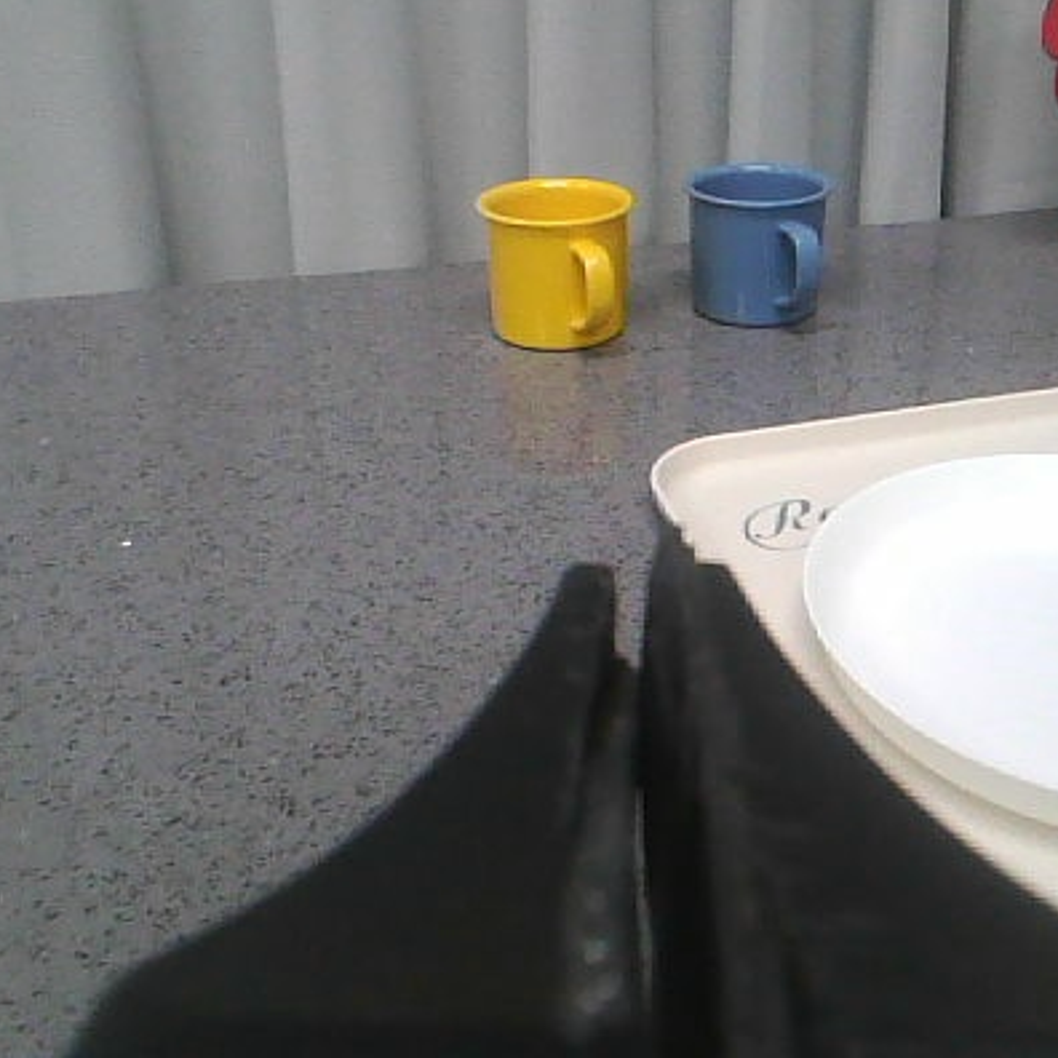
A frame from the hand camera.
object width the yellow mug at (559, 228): 67 millimetres.
